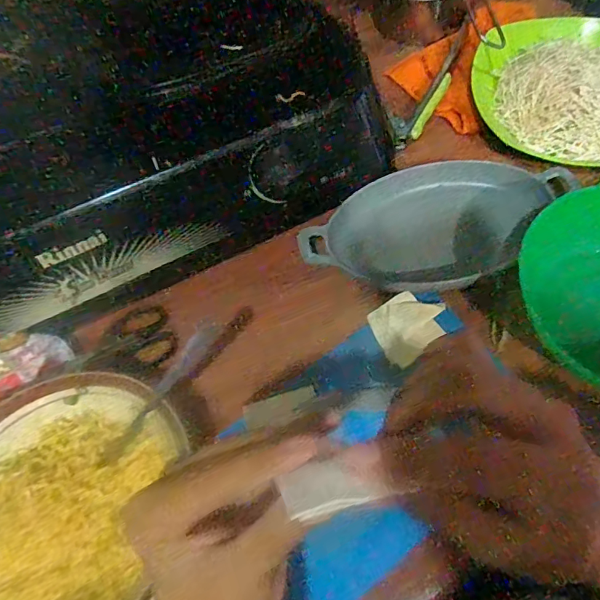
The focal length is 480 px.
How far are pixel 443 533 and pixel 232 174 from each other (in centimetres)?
34.3

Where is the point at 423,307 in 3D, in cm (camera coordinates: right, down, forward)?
(10.7, 0.5, 39.4)

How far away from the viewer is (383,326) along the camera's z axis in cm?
39.3

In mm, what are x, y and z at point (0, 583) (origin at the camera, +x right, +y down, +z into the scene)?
(-182, 175, 354)

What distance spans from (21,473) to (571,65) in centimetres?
59.9

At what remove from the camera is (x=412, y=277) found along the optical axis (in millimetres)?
413

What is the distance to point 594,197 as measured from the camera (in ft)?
1.15

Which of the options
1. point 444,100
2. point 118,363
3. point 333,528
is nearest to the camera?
point 333,528

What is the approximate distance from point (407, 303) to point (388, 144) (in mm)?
176

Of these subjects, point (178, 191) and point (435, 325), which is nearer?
point (435, 325)

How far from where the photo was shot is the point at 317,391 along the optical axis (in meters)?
0.39

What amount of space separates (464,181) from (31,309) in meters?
0.39

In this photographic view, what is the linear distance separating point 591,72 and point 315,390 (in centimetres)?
42.4

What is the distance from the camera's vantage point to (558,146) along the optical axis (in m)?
0.43

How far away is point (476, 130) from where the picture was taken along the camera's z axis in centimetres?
47.5

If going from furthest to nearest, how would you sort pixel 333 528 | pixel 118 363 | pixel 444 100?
pixel 444 100, pixel 118 363, pixel 333 528

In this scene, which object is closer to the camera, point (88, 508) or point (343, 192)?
point (88, 508)

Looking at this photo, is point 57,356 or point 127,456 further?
point 57,356

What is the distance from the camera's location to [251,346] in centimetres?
42.6

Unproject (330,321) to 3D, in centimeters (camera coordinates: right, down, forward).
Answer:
(3.0, 1.7, 41.6)

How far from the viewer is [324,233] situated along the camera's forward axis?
0.43m

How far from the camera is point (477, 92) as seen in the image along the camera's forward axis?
475 millimetres

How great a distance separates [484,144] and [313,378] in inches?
11.82
